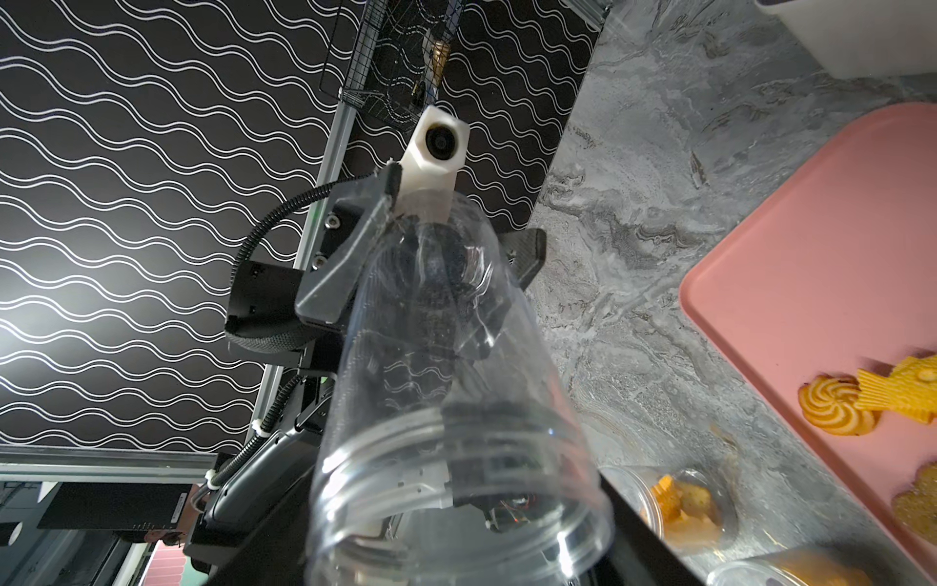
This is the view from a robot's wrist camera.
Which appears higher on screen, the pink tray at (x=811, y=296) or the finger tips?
the pink tray at (x=811, y=296)
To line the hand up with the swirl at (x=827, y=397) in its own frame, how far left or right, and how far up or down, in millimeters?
287 right; 96 down
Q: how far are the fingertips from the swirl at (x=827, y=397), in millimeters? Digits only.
330
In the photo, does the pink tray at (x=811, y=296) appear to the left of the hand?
no
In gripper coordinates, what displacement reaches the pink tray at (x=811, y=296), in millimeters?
308 right; 45 down; 190 forward
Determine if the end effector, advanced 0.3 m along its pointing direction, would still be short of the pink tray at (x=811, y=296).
no
